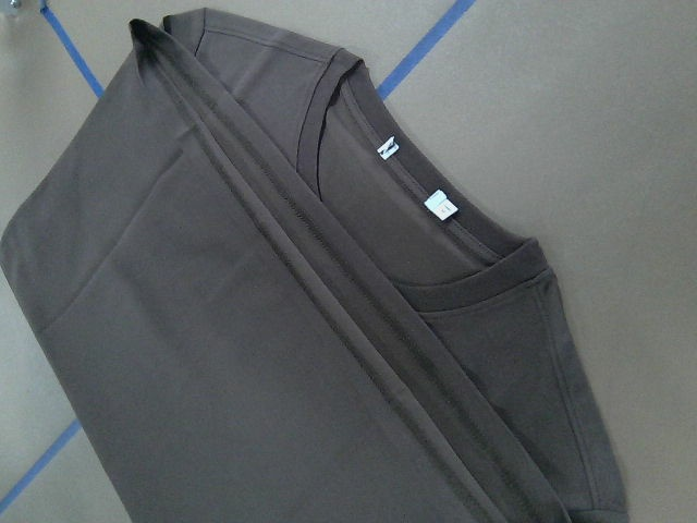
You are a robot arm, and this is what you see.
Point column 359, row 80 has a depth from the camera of 33.9 cm.
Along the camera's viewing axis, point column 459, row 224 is 30.6 cm out.
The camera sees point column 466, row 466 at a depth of 29.9 cm.
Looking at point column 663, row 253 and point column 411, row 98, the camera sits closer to point column 663, row 253.
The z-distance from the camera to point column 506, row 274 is 29.3 cm.
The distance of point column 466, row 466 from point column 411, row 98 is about 23.0 cm.
